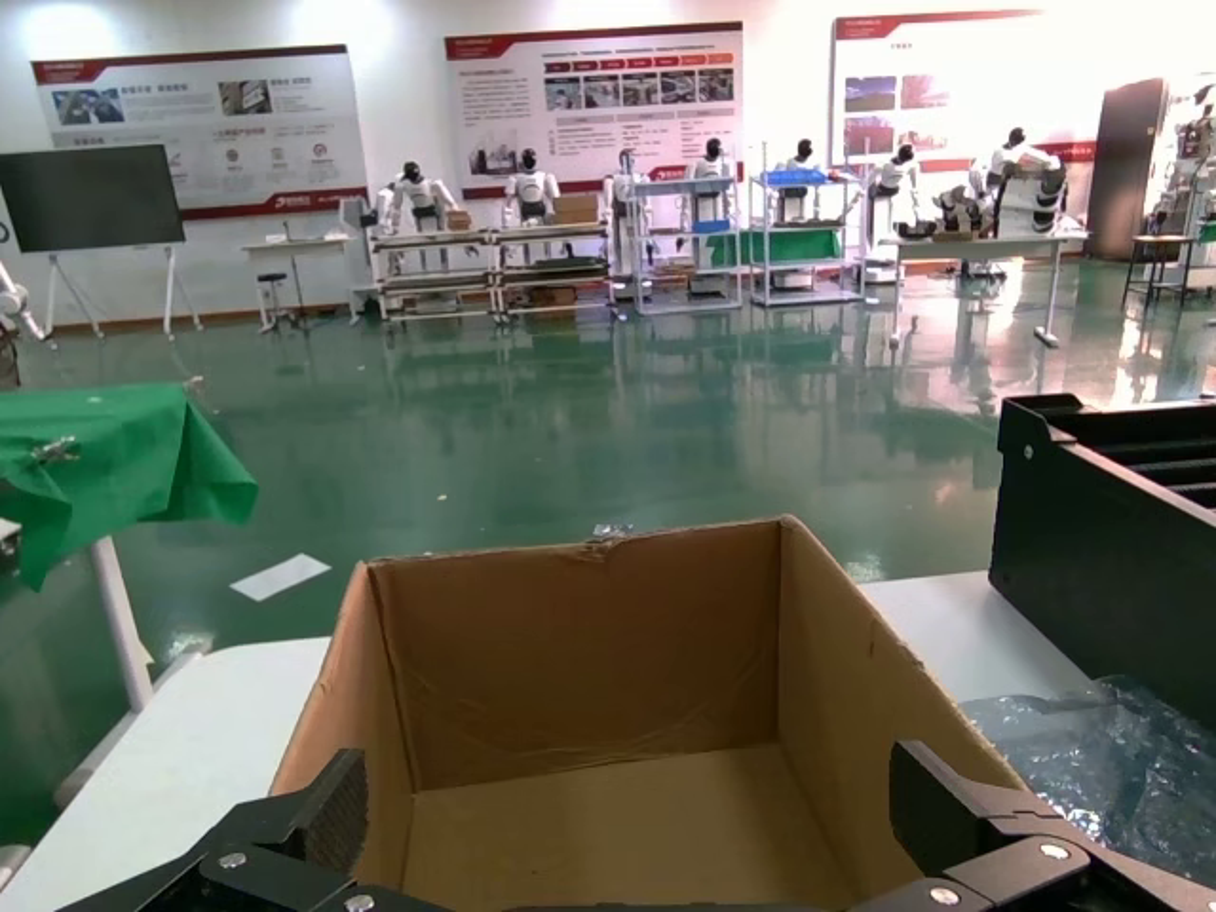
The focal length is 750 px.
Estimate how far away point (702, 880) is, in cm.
38.8
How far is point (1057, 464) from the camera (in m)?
0.521
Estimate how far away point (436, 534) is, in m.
2.767
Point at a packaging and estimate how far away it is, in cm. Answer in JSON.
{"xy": [652, 717], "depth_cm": 46.5}
